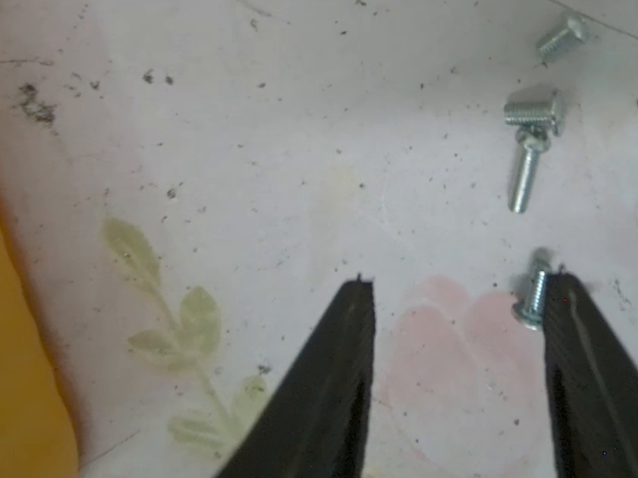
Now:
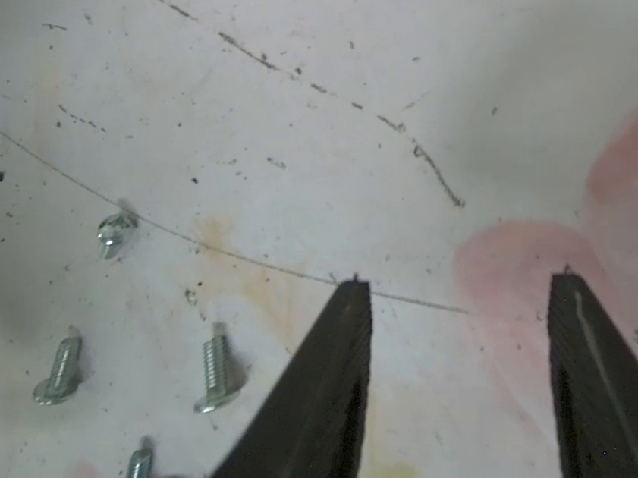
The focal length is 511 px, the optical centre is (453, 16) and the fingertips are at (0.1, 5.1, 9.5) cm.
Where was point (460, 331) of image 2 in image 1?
out of view
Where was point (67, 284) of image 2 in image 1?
[449, 88]
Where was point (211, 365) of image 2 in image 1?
out of view
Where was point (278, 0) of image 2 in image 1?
out of view
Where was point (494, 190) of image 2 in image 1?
out of view
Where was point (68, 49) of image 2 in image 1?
out of view
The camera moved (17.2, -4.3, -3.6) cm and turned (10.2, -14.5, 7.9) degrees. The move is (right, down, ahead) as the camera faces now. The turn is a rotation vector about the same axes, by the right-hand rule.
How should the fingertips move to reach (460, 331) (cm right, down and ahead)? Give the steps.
In image 1: out of view, so can't triangulate
Depth by eye ≈ 12.8 cm
Right of the camera ≈ 0.2 cm
Down from the camera ≈ 7.3 cm
Offset = (right, down, depth) - fingertips = (0.2, 7.3, 12.8) - (0.1, 5.1, 9.5) = (0.1, 2.2, 3.3) cm
Would the fingertips close on that exact spot? no
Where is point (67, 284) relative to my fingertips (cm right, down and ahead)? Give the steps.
In image 1: (449, 88)
Lens distortion: small
With the camera's turn undone = (449, 88) rotated by (-10.2, 14.5, -7.9) degrees = (601, 179)
Parallax in x = 601 - 67 = 534 px
Pixels from centre = 601 - 453 = 148 px
Depth = (focal length * move right - pixels from centre * move ahead) / parallax = (511 * 17.2 - 148 * (-3.6)) / 534 = (8789.2 - (-532.8)) / 534 = 9322 / 534 = 17.5 cm
Right of the camera ≈ -13.3 cm
Down from the camera ≈ 8.6 cm
Offset = (right, down, depth) - fingertips = (-13.3, 8.6, 17.5) - (0.1, 5.1, 9.5) = (-13.4, 3.5, 8.0) cm
Would the fingertips close on that exact spot? no
